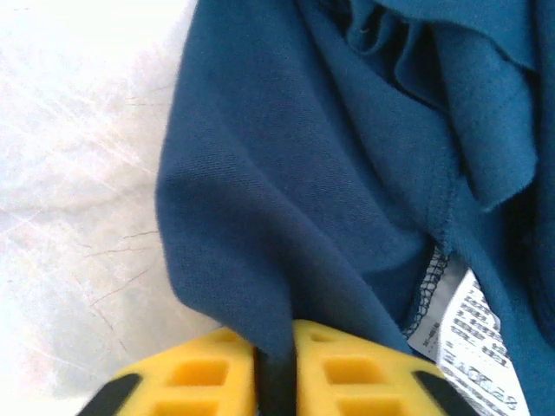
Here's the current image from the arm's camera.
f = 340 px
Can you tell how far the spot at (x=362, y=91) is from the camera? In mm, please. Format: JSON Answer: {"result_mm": 86}
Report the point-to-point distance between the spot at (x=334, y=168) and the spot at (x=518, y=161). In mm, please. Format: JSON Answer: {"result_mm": 43}
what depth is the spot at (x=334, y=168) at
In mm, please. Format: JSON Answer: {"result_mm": 89}
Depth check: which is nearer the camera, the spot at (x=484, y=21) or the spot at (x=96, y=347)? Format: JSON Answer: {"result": "spot at (x=484, y=21)"}
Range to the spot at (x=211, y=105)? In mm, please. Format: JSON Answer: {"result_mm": 85}
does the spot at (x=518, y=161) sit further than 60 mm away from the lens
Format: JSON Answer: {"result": true}
